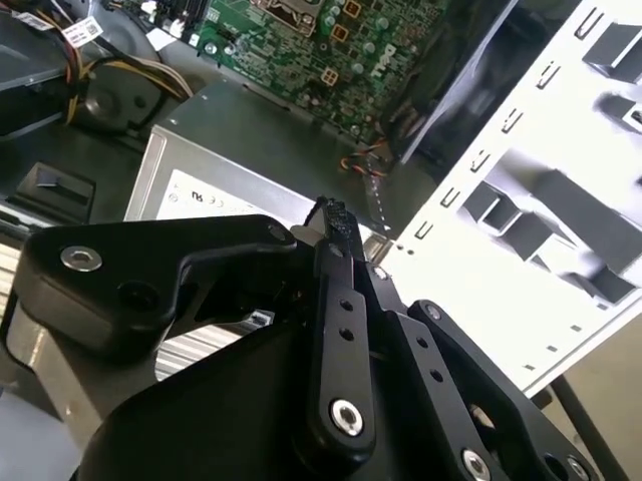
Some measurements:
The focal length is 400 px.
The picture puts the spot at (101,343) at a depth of 2.5 inches.
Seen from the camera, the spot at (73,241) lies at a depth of 2.9 inches.
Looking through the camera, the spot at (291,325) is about 3.5 inches away.
